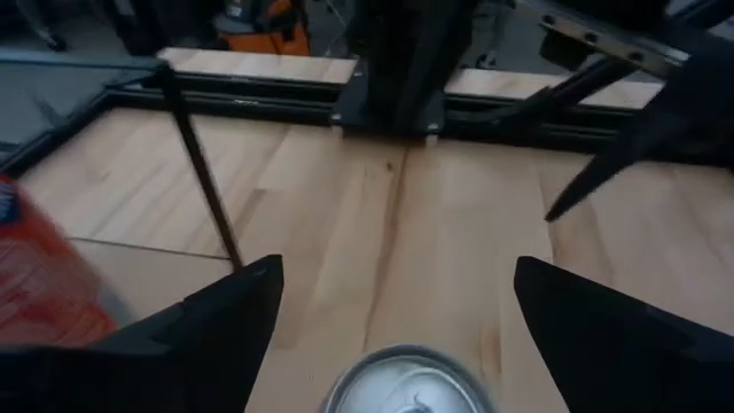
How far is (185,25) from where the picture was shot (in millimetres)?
2231

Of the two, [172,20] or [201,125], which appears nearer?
[201,125]

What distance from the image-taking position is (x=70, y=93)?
477 millimetres

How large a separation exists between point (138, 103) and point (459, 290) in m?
0.46

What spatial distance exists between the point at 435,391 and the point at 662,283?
0.27 metres

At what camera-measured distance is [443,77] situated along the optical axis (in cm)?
19.2

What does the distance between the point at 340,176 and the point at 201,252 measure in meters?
0.15

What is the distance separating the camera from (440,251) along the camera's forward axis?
1.016ft

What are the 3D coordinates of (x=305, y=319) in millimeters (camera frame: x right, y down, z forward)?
(-46, 79, 267)

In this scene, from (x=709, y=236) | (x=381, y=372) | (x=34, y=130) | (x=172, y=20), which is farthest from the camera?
(x=172, y=20)

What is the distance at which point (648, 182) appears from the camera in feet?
1.21

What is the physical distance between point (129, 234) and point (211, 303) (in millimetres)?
313

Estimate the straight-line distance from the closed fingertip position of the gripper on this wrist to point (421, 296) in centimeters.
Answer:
17.9

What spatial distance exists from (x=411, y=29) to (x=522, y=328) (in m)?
0.27

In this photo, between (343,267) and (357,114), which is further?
(357,114)

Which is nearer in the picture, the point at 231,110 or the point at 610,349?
the point at 610,349

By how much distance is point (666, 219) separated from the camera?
33.2 cm

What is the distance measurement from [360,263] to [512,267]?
0.12 metres

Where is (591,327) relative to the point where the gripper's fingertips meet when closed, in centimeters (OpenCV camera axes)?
(3.6, 0.5, -3.3)

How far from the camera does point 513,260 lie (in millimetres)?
302

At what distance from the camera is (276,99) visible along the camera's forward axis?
0.47 meters

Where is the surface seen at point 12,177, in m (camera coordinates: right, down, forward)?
(-0.369, -0.034, 0.379)

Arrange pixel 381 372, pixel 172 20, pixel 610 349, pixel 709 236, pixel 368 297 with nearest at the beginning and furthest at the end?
pixel 610 349, pixel 381 372, pixel 368 297, pixel 709 236, pixel 172 20

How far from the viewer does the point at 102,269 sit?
24.3 centimetres

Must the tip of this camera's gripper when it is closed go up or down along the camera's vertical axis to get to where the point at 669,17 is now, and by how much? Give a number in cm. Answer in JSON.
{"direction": "up", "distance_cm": 10.0}

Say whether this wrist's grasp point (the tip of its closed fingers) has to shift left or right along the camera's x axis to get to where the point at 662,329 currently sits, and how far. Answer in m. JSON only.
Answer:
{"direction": "right", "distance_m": 0.041}

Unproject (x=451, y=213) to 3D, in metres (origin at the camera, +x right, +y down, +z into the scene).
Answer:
(0.075, 0.004, 0.341)
